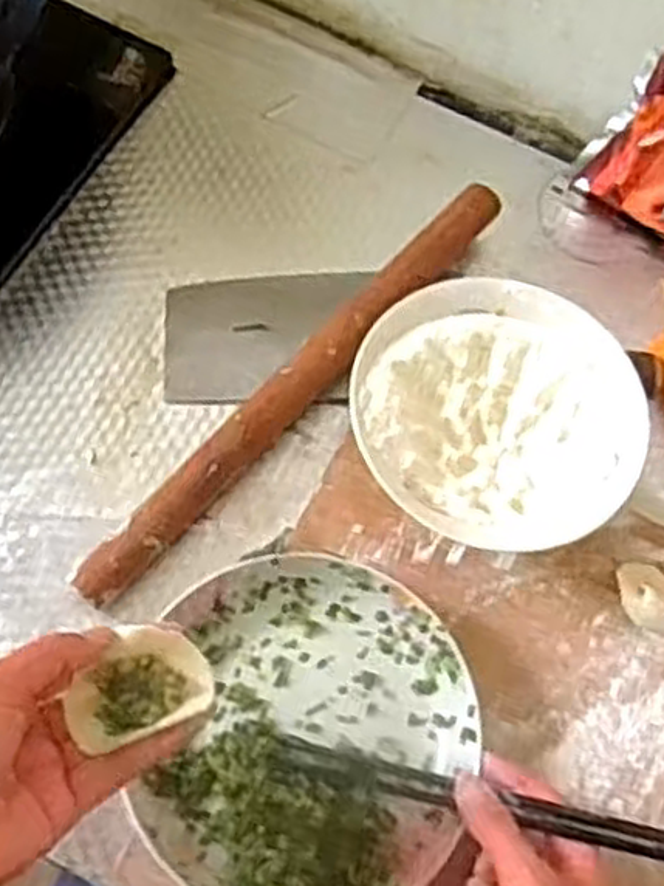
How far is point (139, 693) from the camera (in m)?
0.471
